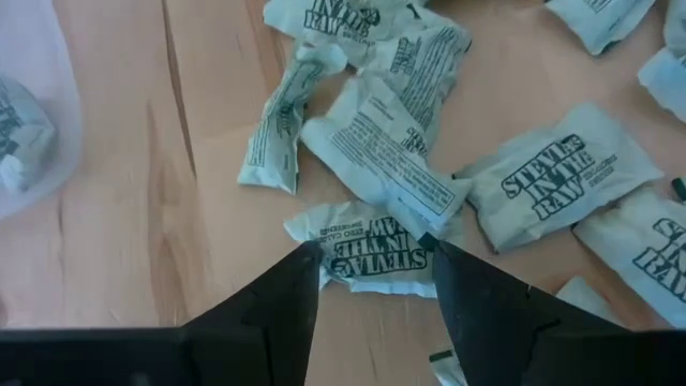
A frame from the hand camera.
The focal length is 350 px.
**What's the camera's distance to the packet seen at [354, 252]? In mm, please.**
106 millimetres.

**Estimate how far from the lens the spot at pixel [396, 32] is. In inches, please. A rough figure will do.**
5 inches.

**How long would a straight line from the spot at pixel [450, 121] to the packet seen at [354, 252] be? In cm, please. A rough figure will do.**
6 centimetres.

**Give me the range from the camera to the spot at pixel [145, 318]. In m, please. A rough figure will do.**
0.12 metres.

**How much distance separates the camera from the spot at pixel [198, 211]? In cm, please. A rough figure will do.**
12 centimetres.

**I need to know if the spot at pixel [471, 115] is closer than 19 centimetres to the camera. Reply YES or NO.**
YES.

